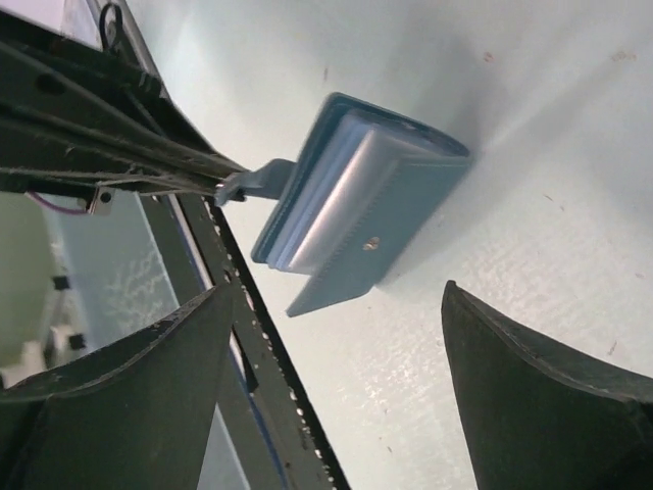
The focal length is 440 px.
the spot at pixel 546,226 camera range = 197 mm.
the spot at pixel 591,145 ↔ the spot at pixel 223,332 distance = 165 mm.
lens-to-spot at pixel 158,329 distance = 103 mm.
